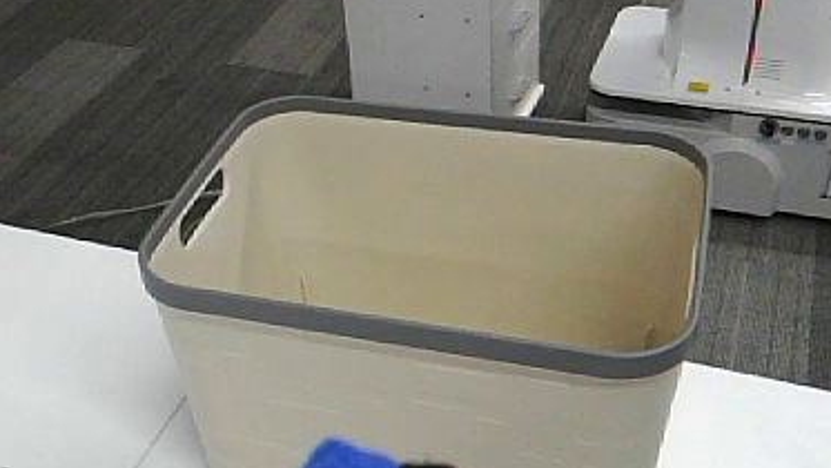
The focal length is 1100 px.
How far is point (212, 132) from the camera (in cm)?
270.8
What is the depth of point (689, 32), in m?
2.269
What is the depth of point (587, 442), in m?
0.660
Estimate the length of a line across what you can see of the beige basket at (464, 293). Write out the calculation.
Physical size ≈ 34.3 cm
Opposite edges: (140, 253), (677, 360)
Size in pixels = √((677 - 140)² + (360 - 253)²) = 548 px
